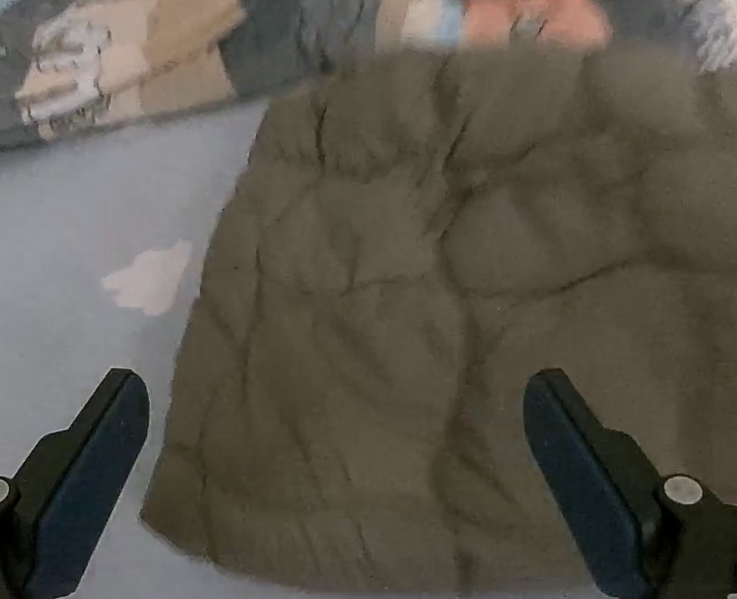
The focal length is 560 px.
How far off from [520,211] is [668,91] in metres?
0.14

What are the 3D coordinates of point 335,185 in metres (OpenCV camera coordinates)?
(-0.018, -0.061, 0.294)

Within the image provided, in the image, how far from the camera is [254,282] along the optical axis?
0.26 metres

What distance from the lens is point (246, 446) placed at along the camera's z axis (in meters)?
0.21

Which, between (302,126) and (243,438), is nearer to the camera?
(243,438)

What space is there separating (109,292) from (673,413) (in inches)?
15.16

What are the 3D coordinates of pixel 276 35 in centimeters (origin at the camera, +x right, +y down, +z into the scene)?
(-10.1, -29.1, 56.1)

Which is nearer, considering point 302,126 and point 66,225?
point 302,126

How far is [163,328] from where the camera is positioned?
1.209 ft

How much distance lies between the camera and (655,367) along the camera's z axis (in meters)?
0.19

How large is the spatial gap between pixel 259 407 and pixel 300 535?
5.5 cm

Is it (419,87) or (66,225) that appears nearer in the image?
(419,87)

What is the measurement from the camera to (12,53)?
0.59 metres

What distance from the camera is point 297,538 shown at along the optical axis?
0.20 meters

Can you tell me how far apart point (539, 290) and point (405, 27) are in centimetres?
42.0

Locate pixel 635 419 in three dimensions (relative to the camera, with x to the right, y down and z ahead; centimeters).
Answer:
(9.8, 4.6, 18.5)

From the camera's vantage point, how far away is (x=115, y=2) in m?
0.65

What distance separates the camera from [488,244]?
24.9 cm

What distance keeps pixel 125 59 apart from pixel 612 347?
0.60 meters

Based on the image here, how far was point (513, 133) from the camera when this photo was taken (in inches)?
11.10

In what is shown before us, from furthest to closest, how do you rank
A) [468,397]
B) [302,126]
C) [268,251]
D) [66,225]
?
[66,225] → [302,126] → [268,251] → [468,397]

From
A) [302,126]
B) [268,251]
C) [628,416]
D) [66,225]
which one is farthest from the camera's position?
[66,225]

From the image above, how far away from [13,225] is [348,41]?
416 millimetres
